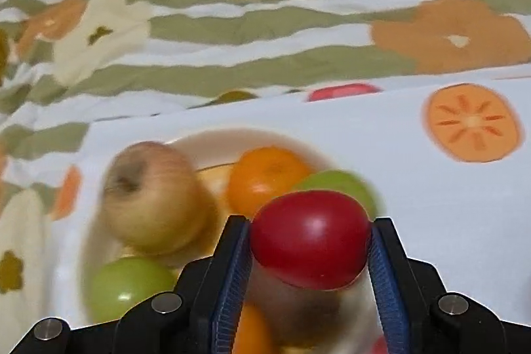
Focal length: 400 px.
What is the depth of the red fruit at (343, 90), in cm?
37.1
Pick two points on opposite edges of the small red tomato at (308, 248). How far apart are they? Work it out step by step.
True size ≈ 2.9 cm
Edges: (304, 288), (314, 190)
Size in pixels = √((314 − 304)² + (288 − 190)²) = 99 px
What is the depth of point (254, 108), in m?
0.352
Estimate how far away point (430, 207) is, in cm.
26.8
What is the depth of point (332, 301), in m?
0.202
